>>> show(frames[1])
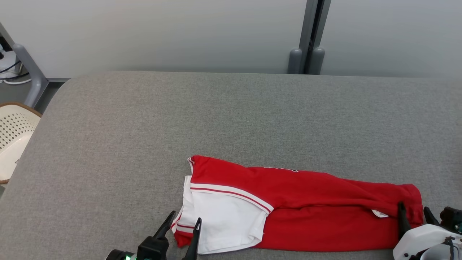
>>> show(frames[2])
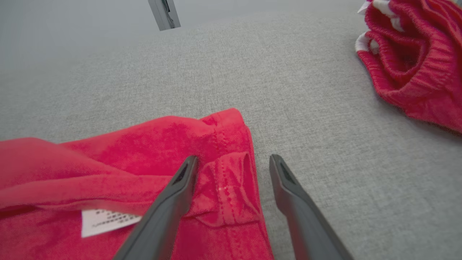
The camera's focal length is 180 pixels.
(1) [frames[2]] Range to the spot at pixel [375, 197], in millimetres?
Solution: 98mm
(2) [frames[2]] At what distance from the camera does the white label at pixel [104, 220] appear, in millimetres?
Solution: 101mm
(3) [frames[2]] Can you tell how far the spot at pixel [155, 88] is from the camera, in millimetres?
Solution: 170mm
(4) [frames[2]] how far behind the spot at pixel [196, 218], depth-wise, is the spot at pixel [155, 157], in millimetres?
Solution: 20mm
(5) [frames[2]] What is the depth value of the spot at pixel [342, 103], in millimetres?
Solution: 137mm
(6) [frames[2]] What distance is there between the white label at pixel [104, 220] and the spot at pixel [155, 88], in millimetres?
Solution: 119mm
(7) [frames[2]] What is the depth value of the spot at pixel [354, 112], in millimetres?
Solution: 132mm
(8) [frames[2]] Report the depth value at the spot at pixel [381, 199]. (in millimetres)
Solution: 97mm
